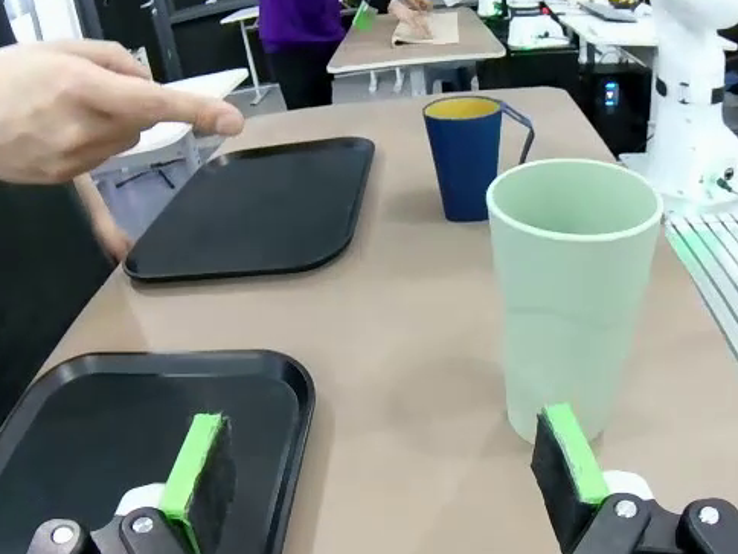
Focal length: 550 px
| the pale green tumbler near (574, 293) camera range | 0.241m. |
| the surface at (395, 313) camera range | 0.454m. |
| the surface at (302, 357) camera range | 0.425m. |
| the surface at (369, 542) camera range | 0.284m. |
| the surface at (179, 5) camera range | 4.260m. |
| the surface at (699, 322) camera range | 0.380m. |
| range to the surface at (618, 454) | 0.302m. |
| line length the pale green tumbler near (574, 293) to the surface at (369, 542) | 0.174m. |
